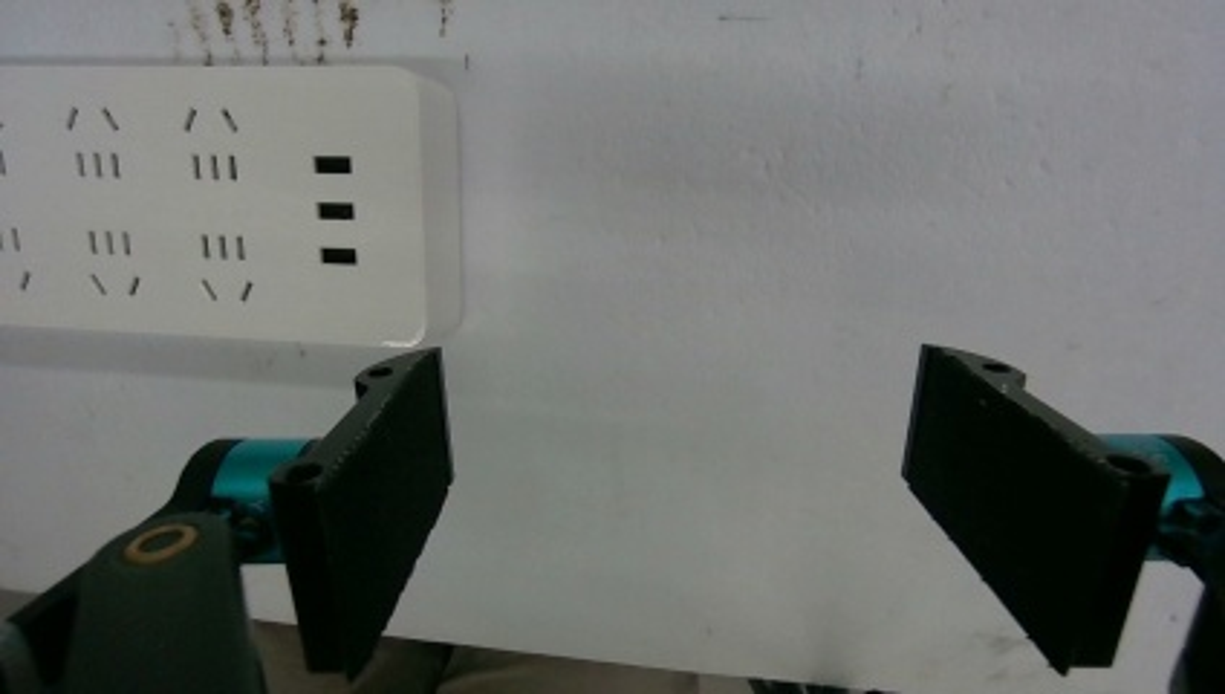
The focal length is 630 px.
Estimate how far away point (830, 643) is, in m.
0.234
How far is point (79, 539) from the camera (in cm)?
27.2
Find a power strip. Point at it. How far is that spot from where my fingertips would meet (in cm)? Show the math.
Where the fingertips would meet: at (661, 382), depth ≈ 11.2 cm
Power strip: at (232, 195), depth ≈ 19.8 cm
Ahead = object depth − fingertip depth = 19.8 − 11.2 = 8.6 cm
Right of the fingertips ≈ -12.9 cm
Down from the fingertips ≈ -5.4 cm
Straight-line distance = √(ahead² + right² + down²) = √(8.6² + (-12.9)² + (-5.4)²) = 16.4 cm
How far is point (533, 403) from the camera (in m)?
0.230
